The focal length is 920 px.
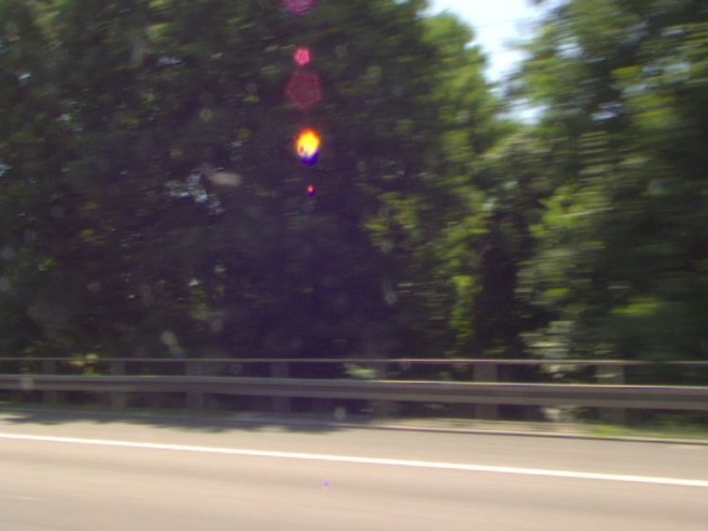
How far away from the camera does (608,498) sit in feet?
29.0

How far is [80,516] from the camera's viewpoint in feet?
25.4

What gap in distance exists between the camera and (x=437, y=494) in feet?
29.3

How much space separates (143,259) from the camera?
23.5 meters

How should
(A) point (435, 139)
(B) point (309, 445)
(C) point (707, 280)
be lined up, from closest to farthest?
(B) point (309, 445) → (C) point (707, 280) → (A) point (435, 139)

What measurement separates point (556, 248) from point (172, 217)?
10141mm

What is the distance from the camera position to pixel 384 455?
12089 mm

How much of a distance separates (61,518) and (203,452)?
4.76 metres

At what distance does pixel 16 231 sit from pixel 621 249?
18837mm

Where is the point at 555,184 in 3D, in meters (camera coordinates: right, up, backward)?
(4.11, 1.57, -19.27)

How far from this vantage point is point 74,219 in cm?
2633

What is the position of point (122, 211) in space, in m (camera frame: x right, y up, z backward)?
(-7.02, 1.55, -27.64)

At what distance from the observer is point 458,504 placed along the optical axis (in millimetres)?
8529

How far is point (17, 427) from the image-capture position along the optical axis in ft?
53.1

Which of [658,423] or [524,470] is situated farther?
[658,423]

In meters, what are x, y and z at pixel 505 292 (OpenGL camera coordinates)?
(5.16, -0.90, -31.88)

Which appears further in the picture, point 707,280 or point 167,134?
point 167,134

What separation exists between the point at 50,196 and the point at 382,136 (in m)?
9.81

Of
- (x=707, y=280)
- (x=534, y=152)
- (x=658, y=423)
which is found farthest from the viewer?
(x=534, y=152)

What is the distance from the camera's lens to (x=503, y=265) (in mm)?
37446

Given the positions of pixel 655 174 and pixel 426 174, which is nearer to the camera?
pixel 655 174

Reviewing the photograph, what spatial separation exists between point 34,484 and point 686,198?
1136 centimetres

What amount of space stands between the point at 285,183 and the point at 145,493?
13237 millimetres
